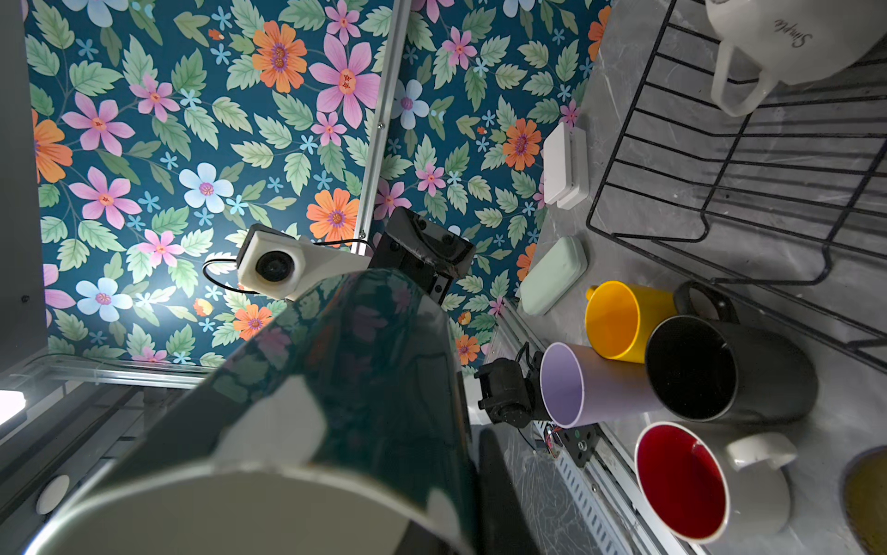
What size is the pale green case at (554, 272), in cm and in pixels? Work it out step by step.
Real size ≈ 16.7 cm
Opposite edges: (522, 308), (580, 245)
Size in pixels = √((580 − 522)² + (308 − 245)²) = 86 px
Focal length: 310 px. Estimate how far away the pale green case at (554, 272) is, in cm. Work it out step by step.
Distance = focal length × real size / size in pixels = 310 × 16.7 / 86 = 60.2 cm
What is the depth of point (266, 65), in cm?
56.9
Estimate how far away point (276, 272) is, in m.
0.199
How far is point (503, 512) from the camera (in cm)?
6.5
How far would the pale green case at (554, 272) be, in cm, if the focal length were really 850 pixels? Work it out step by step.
Distance = focal length × real size / size in pixels = 850 × 16.7 / 86 = 165.1 cm
